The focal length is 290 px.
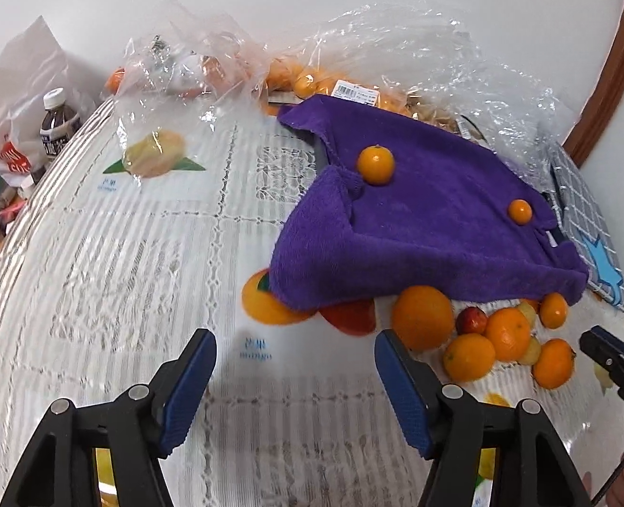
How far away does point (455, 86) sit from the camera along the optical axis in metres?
0.350

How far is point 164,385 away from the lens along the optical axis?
0.234 ft

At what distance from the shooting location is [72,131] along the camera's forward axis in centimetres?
24.3

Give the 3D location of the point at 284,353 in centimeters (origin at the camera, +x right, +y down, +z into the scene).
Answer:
(-1.4, 5.3, 14.8)

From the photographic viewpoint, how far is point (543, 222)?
0.968ft

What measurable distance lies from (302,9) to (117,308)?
17.76 inches

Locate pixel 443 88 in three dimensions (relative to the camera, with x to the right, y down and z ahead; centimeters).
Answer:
(20.1, -24.9, 35.9)

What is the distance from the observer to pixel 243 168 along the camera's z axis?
230mm

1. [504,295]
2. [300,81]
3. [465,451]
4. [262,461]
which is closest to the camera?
[465,451]

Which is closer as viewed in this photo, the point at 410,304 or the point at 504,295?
the point at 410,304

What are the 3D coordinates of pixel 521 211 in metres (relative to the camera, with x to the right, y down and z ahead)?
(0.253, -0.051, 0.282)

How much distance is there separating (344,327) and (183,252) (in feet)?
0.356

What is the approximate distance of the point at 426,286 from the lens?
0.554ft

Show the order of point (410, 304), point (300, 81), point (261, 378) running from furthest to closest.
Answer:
point (300, 81) > point (410, 304) > point (261, 378)

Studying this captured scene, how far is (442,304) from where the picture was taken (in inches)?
6.31

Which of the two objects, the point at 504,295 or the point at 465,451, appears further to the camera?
the point at 504,295

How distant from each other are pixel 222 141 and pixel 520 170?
39.4 cm

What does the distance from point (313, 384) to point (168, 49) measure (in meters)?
0.327

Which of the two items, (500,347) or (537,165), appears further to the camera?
(537,165)

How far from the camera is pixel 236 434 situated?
0.117 metres

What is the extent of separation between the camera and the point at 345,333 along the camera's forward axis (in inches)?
6.47

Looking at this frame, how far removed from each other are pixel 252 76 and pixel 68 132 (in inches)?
9.38

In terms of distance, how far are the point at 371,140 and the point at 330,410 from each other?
0.890 ft
